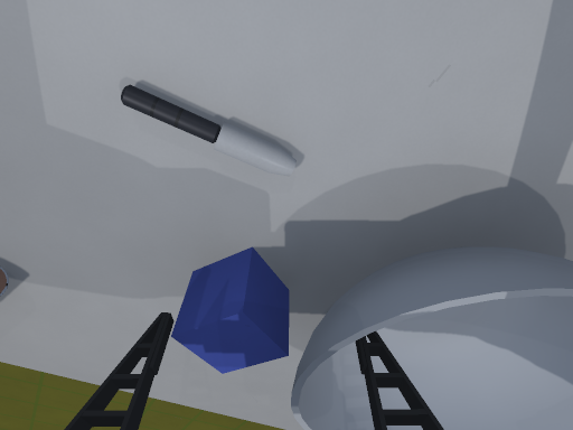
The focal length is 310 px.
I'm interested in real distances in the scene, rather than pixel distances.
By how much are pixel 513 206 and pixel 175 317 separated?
16.9 cm

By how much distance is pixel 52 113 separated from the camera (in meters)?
0.104

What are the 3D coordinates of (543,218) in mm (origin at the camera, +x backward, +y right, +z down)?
(-127, 103, 2)

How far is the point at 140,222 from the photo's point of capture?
132mm

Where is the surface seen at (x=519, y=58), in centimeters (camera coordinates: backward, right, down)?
(-9.1, 6.8, -4.5)

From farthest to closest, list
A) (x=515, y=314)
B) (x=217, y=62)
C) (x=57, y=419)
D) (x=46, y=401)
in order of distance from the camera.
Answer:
(x=57, y=419) → (x=46, y=401) → (x=515, y=314) → (x=217, y=62)

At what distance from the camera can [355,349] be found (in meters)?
0.169

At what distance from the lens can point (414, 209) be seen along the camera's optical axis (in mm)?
125

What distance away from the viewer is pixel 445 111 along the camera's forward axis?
0.101m

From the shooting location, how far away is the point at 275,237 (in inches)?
5.34

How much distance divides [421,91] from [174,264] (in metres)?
0.123

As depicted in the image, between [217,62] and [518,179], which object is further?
[518,179]

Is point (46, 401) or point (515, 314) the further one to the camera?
point (46, 401)

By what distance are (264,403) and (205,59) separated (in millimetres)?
238

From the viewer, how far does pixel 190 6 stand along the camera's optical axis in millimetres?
85

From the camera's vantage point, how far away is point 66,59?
0.094m

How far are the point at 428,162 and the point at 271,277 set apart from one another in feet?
0.265
